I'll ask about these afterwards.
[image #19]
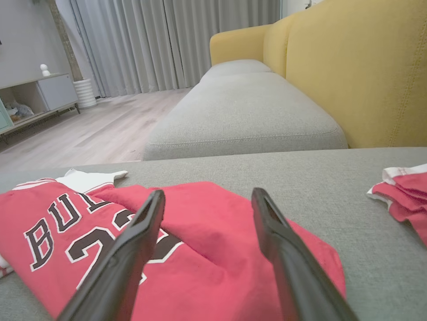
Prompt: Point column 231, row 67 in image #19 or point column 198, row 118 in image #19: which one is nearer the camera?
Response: Point column 198, row 118 in image #19.

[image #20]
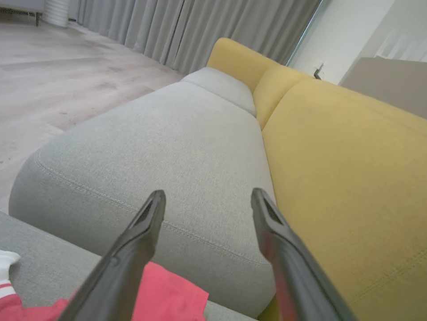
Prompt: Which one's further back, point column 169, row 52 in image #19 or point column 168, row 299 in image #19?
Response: Point column 169, row 52 in image #19.

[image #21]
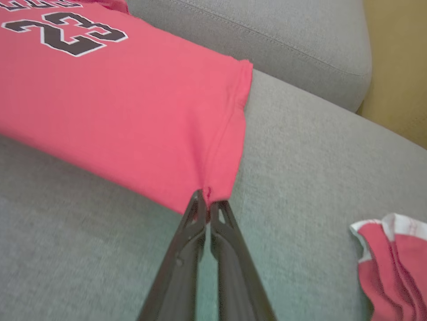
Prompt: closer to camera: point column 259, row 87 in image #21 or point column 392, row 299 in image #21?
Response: Point column 392, row 299 in image #21.

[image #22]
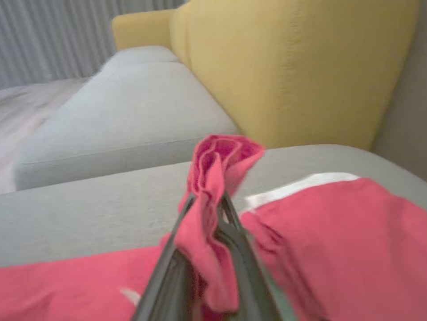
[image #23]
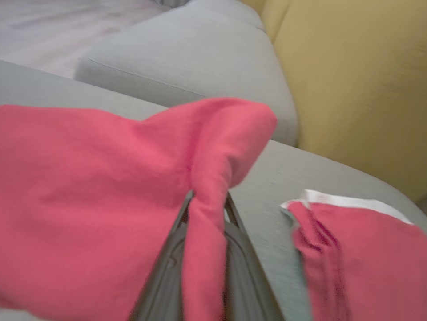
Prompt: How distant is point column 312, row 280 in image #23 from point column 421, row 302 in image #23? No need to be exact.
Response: 9 cm.

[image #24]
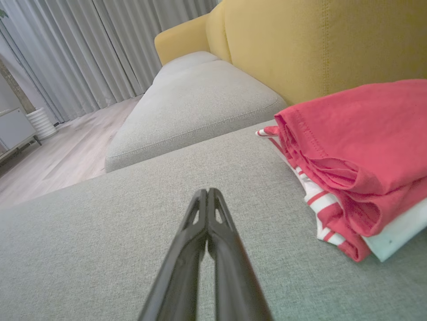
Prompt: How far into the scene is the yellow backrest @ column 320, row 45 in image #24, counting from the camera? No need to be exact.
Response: 49 cm.

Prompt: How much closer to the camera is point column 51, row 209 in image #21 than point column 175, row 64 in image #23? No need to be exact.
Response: 40 cm.

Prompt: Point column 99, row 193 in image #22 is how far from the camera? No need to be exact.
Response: 29 cm.

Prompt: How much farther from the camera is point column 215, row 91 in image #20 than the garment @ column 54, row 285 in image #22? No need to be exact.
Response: 125 cm.

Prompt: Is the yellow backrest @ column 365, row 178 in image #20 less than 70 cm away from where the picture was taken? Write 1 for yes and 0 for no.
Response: 1

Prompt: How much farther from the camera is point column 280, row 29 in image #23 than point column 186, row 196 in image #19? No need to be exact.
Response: 102 cm.

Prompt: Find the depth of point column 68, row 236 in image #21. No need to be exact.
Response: 12 cm.

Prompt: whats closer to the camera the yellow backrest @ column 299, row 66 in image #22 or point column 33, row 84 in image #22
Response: The yellow backrest @ column 299, row 66 in image #22.

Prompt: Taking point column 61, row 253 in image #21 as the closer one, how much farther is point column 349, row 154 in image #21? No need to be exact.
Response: 12 cm.

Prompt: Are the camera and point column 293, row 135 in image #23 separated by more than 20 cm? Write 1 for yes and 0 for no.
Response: 1

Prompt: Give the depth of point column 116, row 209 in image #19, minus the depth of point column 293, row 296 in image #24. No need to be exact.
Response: 8 cm.

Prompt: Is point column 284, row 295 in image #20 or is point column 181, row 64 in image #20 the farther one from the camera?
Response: Point column 181, row 64 in image #20.

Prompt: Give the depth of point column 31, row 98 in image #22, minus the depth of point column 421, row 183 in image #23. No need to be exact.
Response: 181 cm.

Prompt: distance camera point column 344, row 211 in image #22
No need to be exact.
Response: 19 cm.

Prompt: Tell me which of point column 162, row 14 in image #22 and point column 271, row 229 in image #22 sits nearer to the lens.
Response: Point column 271, row 229 in image #22.

